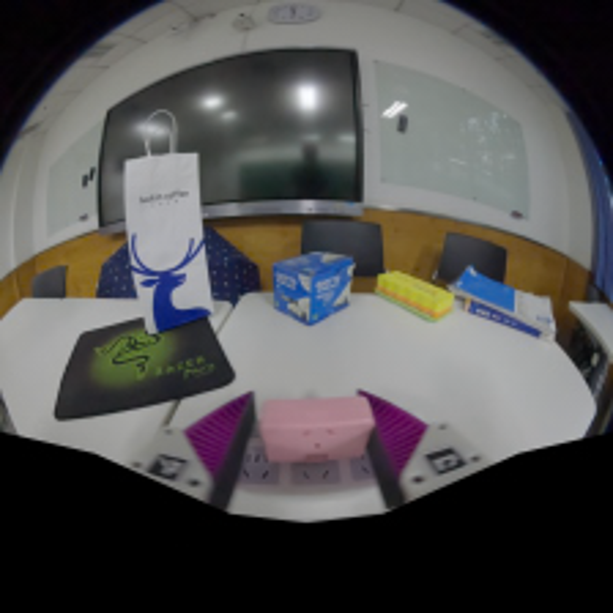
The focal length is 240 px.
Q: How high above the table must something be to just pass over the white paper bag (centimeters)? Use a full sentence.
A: Measured up from the table, the highest point of the white paper bag is at 28.2 cm.
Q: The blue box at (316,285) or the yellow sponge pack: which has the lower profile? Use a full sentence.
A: The one that's less tall is the yellow sponge pack.
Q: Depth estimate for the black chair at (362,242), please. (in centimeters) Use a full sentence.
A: The photo places the black chair at (362,242) at a depth of 116.0 cm.
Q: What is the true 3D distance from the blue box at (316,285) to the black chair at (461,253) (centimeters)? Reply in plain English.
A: Straight-line distance, the blue box at (316,285) to the black chair at (461,253): 120.5 cm.
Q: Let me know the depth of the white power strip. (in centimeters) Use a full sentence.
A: Along the camera's viewing axis, the white power strip is 14.0 cm out.
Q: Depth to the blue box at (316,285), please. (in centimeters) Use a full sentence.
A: The range from the camera to the blue box at (316,285) is 36.1 cm.
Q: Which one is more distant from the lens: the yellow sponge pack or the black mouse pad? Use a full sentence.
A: Comparing the black mouse pad and the yellow sponge pack, the more distant object is the yellow sponge pack.
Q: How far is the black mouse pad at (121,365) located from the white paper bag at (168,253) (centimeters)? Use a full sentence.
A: The distance separating the black mouse pad at (121,365) and the white paper bag at (168,253) is roughly 18.6 cm.
